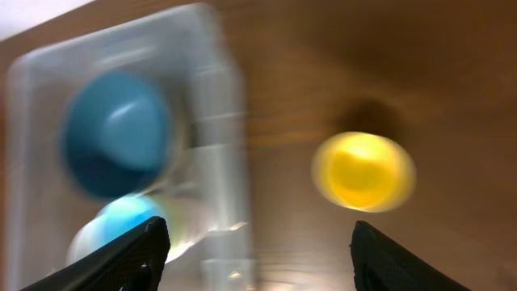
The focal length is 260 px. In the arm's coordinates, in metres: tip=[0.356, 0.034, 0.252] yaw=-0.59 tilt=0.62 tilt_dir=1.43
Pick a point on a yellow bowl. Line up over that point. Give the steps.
Yellow bowl: pixel (363, 166)
Where the gripper would land: (314, 195)
Error right in the picture ≈ 0.055 m
Error up in the picture ≈ 0.035 m
Picture right, in the arm's axes = (cos(yaw), sin(yaw)) = (cos(-0.59), sin(-0.59)) = (0.831, -0.556)
Picture up, in the arm's axes = (-sin(yaw), cos(yaw)) = (0.556, 0.831)
Move = error right × picture right + error up × picture up = 0.055 × (0.831, -0.556) + 0.035 × (0.556, 0.831) = (0.065, -0.001) m
Goal = tip + move = (0.356, 0.034) + (0.065, -0.001) = (0.421, 0.033) m
Distance to move = √(0.065² + (-0.001)²) = 0.065 m
Lined up before moving (within 0.02 m)? 0.065 ≥ 0.02, so no
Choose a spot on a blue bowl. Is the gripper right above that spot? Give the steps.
Blue bowl: pixel (117, 137)
Where the gripper would land: (314, 195)
Error right in the picture ≈ -0.279 m
Error up in the picture ≈ 0.077 m
Picture right, in the arm's axes = (cos(yaw), sin(yaw)) = (cos(-0.59), sin(-0.59)) = (0.831, -0.556)
Picture up, in the arm's axes = (-sin(yaw), cos(yaw)) = (0.556, 0.831)
Move = error right × picture right + error up × picture up = -0.279 × (0.831, -0.556) + 0.077 × (0.556, 0.831) = (-0.189, 0.219) m
Goal = tip + move = (0.356, 0.034) + (-0.189, 0.219) = (0.167, 0.253) m
Distance to move = √((-0.189)² + 0.219²) = 0.289 m
Lined up (within 0.02 m)? 0.289 ≥ 0.02, so no
